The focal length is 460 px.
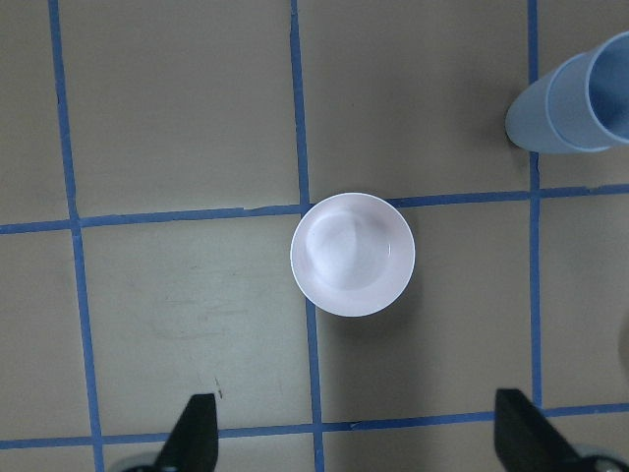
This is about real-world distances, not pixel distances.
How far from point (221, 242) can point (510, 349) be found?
1.086 feet

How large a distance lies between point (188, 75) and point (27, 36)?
16.7 cm

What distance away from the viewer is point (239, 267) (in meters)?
0.483

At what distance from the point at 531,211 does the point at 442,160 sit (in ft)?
0.356

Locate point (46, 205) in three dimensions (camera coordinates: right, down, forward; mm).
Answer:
(-283, -34, 476)

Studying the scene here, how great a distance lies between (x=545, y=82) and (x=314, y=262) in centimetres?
26.7

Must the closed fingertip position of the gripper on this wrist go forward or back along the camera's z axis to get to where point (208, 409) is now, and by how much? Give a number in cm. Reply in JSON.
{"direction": "back", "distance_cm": 2.4}

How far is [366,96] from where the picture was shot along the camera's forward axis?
468 mm

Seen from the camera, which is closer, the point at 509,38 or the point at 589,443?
the point at 509,38

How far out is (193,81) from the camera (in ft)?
1.526

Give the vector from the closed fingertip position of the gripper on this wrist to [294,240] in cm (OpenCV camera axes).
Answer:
(-3.4, -5.5, 28.0)

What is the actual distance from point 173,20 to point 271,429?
1.448 feet

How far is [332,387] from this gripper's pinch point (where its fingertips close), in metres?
0.351

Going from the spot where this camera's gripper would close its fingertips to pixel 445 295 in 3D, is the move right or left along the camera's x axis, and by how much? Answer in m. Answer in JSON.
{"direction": "right", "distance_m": 0.125}

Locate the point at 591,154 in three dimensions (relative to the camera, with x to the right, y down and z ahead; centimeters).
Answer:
(28.6, -8.7, 47.4)

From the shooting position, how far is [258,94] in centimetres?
46.7

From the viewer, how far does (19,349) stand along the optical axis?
1.605 ft

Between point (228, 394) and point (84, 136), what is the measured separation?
31.2cm

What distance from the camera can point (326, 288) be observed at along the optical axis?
1.563 ft

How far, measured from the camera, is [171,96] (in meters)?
0.466

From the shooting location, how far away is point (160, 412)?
497 millimetres

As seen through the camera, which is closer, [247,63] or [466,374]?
[247,63]

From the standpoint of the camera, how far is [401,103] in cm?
46.8

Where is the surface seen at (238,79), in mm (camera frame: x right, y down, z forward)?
(-80, -162, 465)
